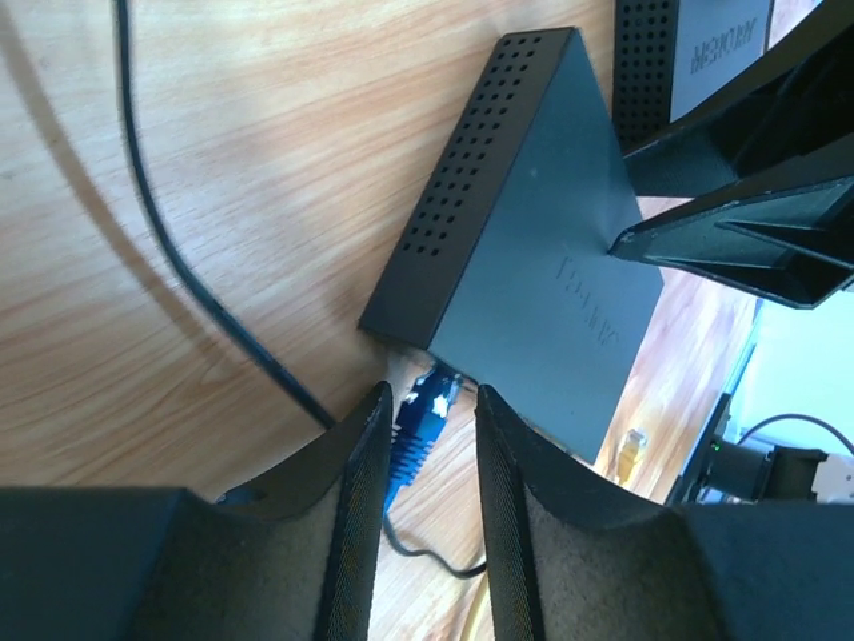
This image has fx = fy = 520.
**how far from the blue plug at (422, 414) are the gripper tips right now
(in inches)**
About 0.3 inches

